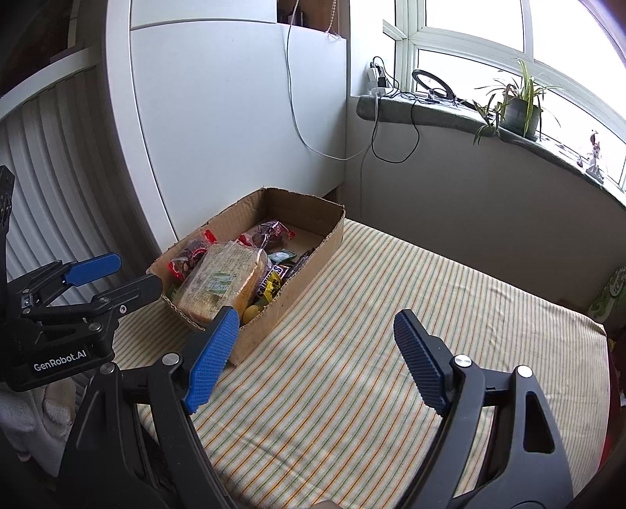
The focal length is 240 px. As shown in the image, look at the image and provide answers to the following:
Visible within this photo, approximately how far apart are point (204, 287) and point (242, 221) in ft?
0.531

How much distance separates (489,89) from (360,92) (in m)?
0.852

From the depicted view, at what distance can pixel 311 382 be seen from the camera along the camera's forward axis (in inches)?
8.54

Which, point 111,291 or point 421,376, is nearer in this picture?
point 421,376

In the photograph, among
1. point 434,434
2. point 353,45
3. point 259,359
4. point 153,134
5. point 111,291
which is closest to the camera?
point 111,291

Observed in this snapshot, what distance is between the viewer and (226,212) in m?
0.362

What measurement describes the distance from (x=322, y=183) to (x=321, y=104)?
251mm

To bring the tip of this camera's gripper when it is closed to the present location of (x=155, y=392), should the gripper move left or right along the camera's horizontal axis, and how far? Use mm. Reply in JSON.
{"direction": "left", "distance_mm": 51}

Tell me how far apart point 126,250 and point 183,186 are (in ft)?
0.710

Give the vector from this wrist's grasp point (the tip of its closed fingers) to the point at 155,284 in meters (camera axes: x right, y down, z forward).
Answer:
(-0.105, -0.012, 0.004)

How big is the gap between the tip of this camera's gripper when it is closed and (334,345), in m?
0.144

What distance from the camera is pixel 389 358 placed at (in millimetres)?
236

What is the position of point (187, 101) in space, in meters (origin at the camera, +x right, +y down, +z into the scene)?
(-0.200, -0.229, 0.291)

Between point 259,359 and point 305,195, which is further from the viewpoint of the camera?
point 305,195

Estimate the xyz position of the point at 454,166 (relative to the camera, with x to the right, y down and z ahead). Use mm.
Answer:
(400, -231, 575)

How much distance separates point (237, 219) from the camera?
385 millimetres

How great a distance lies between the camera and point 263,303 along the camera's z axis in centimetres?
26.6

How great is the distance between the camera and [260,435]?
0.172 m

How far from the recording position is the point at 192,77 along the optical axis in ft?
0.900

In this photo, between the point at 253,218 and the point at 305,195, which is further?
the point at 253,218

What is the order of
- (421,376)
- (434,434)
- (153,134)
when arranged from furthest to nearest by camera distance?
(153,134) → (434,434) → (421,376)

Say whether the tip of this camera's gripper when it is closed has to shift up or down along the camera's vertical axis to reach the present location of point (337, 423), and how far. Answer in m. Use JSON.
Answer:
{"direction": "down", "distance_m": 0.129}

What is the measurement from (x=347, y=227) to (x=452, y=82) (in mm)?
1226

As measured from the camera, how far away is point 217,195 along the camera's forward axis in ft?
1.399

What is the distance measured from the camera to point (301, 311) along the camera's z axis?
11.33 inches

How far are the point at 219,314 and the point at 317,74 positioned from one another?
2.063 ft

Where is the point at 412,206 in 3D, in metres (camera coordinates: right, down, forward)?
(0.315, -0.132, 0.719)
